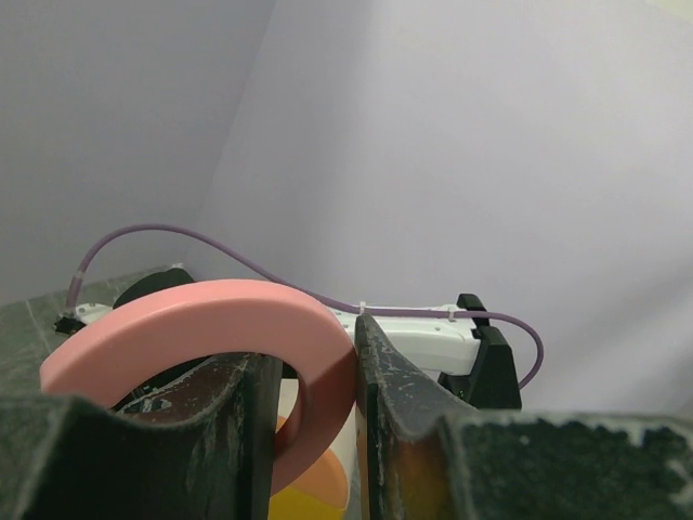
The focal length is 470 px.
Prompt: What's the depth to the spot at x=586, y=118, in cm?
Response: Roughly 74.6 cm from the viewpoint.

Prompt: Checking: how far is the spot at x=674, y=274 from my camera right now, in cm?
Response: Depth: 73.7 cm.

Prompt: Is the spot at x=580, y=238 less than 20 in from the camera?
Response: No.

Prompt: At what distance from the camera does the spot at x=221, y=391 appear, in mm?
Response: Its depth is about 82 mm.

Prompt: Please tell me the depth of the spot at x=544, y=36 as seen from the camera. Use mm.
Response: The camera is 747 mm from the spot at x=544, y=36.

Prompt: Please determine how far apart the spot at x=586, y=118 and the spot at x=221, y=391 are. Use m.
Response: It comes to 0.815 m.

